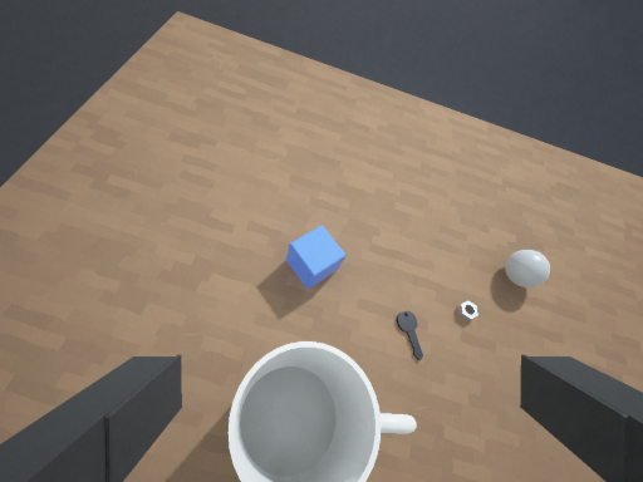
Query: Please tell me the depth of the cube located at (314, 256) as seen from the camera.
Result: ~27.9 centimetres
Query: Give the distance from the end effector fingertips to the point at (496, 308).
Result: ~28.8 centimetres
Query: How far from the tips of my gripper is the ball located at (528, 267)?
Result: ~29.5 centimetres
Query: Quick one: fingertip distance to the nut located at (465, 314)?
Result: ~24.9 centimetres
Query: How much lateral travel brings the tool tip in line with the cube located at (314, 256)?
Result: 1.5 centimetres to the left
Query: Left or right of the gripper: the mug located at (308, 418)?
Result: left
